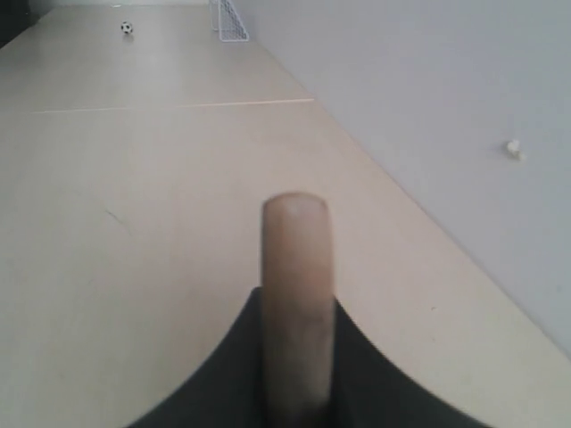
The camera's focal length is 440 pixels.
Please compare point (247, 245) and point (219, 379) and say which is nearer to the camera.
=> Closer: point (219, 379)
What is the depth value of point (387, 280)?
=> About 41.7 centimeters from the camera.
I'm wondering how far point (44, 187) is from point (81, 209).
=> Roughly 7.8 centimeters in a straight line.
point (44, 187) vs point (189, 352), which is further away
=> My answer is point (44, 187).
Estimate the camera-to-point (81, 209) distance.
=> That's 50.6 centimeters.
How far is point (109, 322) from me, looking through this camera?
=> Roughly 36.2 centimeters.
